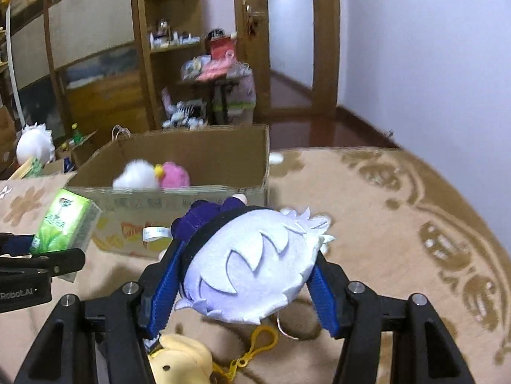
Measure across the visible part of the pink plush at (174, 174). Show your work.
Actual size ≈ 3.3 cm
Opposite edges: (163, 175), (188, 174)
Apparent size = sqrt((188 - 163)^2 + (175 - 174)^2) = 25 px
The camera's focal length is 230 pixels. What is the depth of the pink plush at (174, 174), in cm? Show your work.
Distance from the camera = focal length * actual size / apparent size = 230 * 3.3 / 25 = 30.4 cm
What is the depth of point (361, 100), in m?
1.621
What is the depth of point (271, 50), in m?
1.686
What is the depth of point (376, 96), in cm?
140.0
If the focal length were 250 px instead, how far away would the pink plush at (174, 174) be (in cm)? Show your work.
Distance from the camera = focal length * actual size / apparent size = 250 * 3.3 / 25 = 33.0 cm
